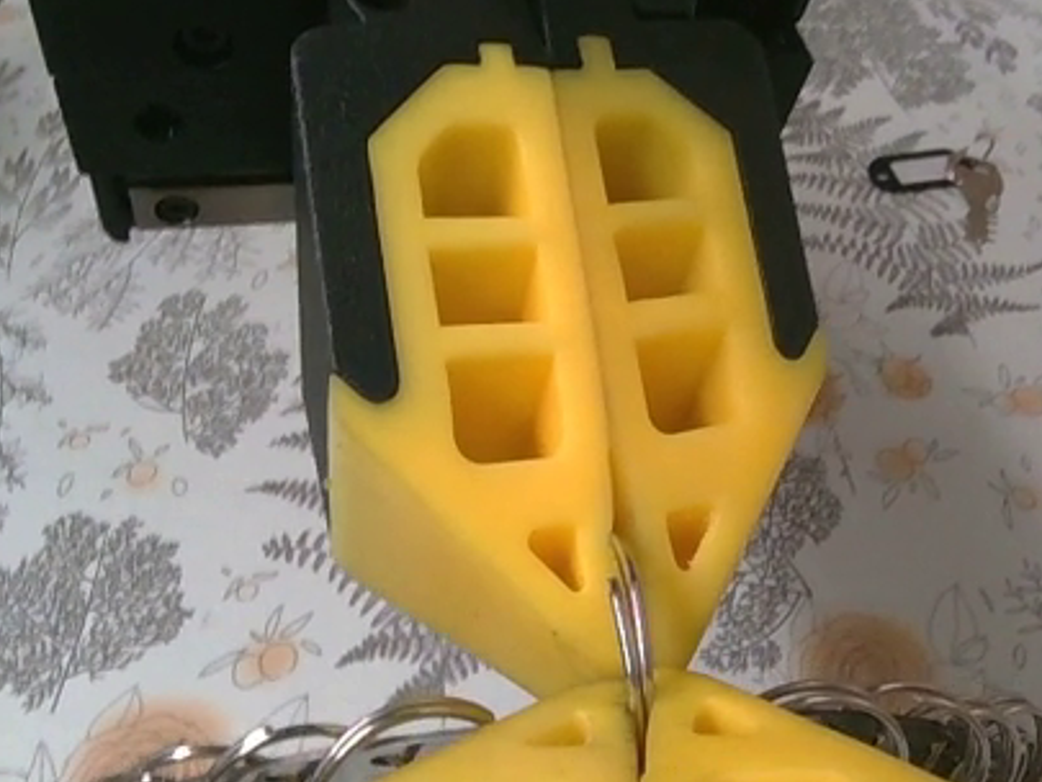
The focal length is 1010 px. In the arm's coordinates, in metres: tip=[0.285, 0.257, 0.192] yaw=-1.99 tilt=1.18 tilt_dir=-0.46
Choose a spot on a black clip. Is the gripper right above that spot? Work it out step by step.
Black clip: pixel (888, 173)
Spot straight below the gripper: (635, 726)
Error right in the image ≈ 0.133 m
Error up in the image ≈ 0.310 m
Image right, in the arm's axes = (cos(yaw), sin(yaw)) = (cos(-1.99), sin(-1.99)) = (-0.407, -0.913)
Image up, in the arm's axes = (-sin(yaw), cos(yaw)) = (0.913, -0.407)
Move = error right × image right + error up × image up = 0.133 × (-0.407, -0.913) + 0.310 × (0.913, -0.407) = (0.229, -0.248) m
New position = tip + move = (0.285, 0.257) + (0.229, -0.248) = (0.514, 0.009) m
Distance to move = √(0.229² + (-0.248)²) = 0.338 m
Lined up (within 0.02 m)? 0.338 ≥ 0.02, so no
